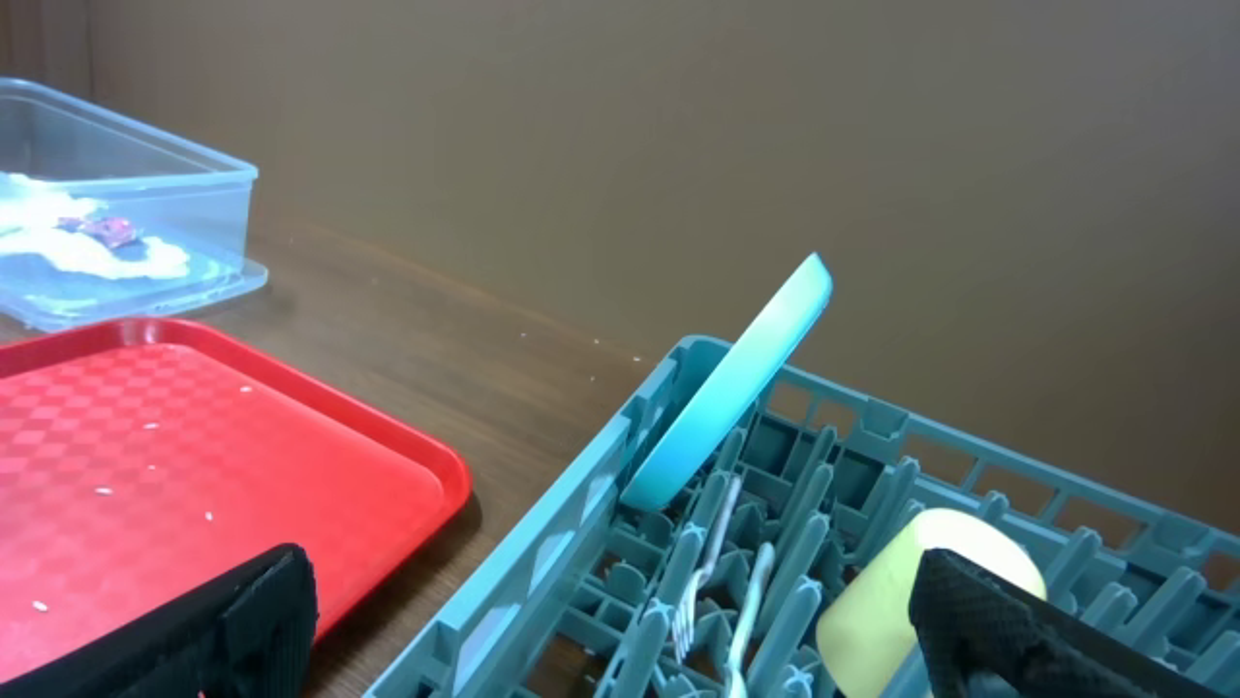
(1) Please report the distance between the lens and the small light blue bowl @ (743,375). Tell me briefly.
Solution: From the viewpoint of this photo, the small light blue bowl @ (743,375) is 30 centimetres away.
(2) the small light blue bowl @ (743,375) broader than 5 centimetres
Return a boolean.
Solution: false
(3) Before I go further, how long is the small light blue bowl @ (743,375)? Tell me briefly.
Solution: Along its longest axis, the small light blue bowl @ (743,375) measures 16 centimetres.
